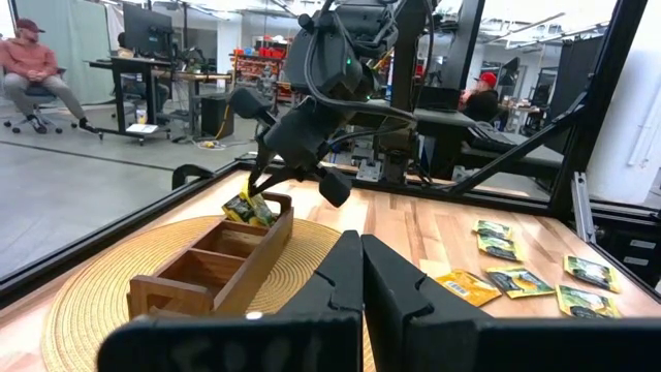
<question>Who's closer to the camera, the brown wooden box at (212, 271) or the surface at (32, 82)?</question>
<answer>The brown wooden box at (212, 271)</answer>
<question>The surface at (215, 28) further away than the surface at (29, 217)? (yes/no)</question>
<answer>Yes</answer>
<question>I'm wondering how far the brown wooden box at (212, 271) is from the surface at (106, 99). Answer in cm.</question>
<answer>Around 505 cm</answer>
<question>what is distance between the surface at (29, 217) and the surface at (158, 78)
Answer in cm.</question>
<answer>Around 221 cm</answer>
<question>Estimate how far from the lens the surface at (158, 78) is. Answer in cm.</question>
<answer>Around 369 cm</answer>
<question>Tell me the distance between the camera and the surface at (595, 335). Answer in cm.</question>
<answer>Around 4 cm</answer>
